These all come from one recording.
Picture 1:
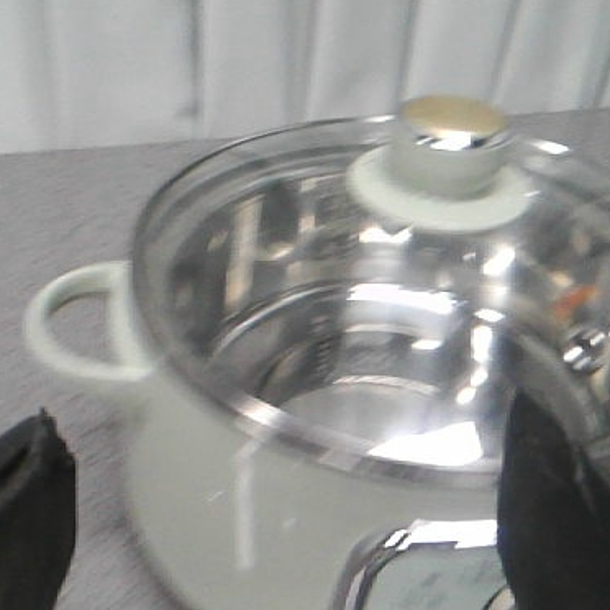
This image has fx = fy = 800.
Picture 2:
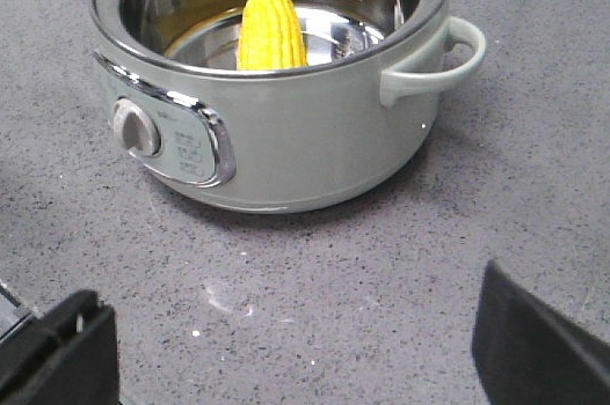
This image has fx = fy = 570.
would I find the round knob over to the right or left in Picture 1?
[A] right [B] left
A
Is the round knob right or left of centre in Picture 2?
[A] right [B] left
B
